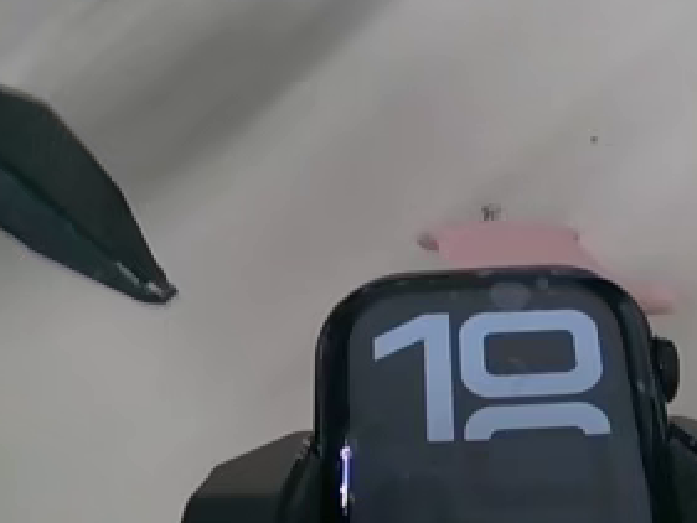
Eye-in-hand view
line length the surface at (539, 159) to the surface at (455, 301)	0.13 meters.
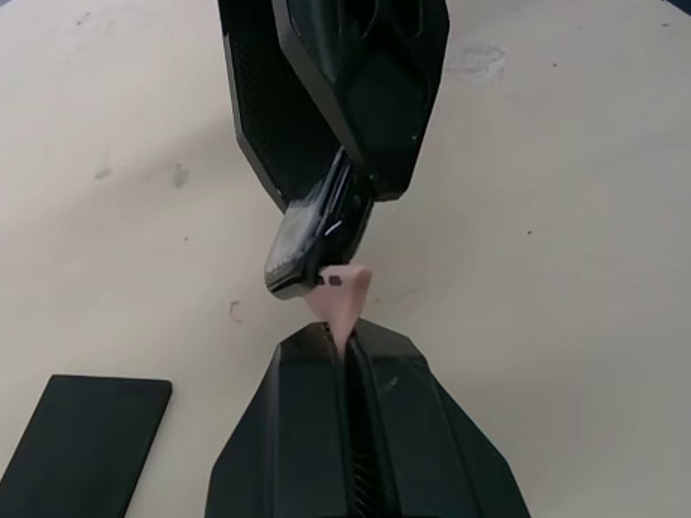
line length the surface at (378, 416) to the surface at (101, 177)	0.28 meters.
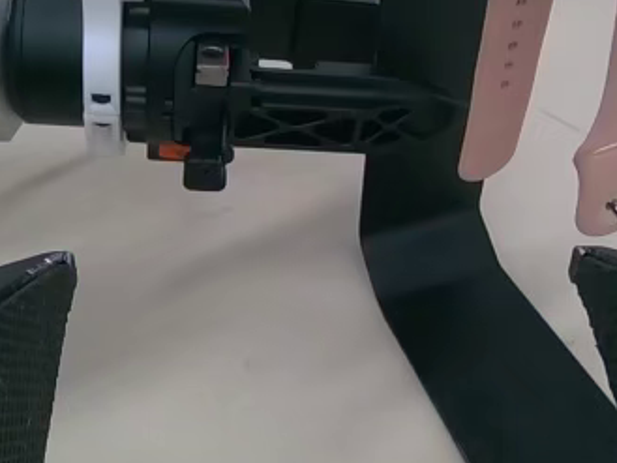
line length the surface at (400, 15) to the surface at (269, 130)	0.05 meters.
